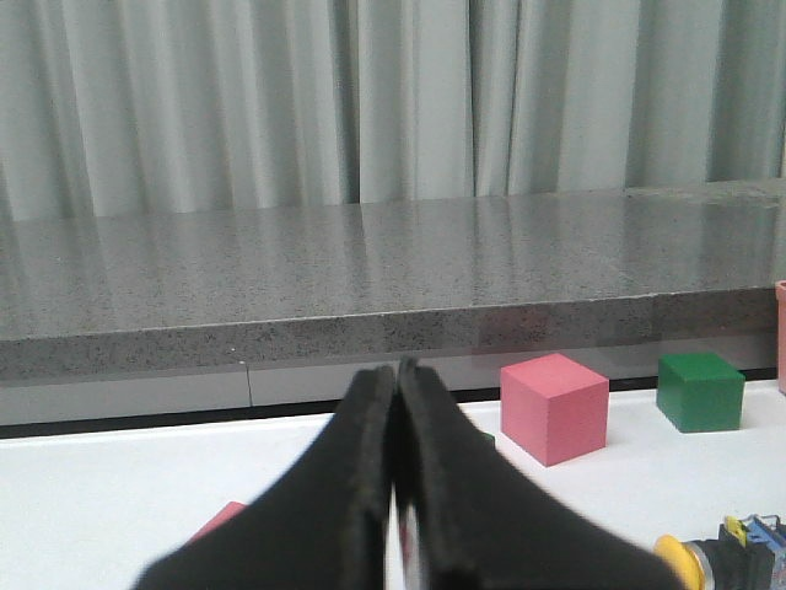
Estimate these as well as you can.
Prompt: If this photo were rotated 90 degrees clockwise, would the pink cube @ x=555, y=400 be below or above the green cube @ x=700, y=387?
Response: Above

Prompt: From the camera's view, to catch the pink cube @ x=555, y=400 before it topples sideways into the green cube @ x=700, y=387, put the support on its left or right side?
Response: Right

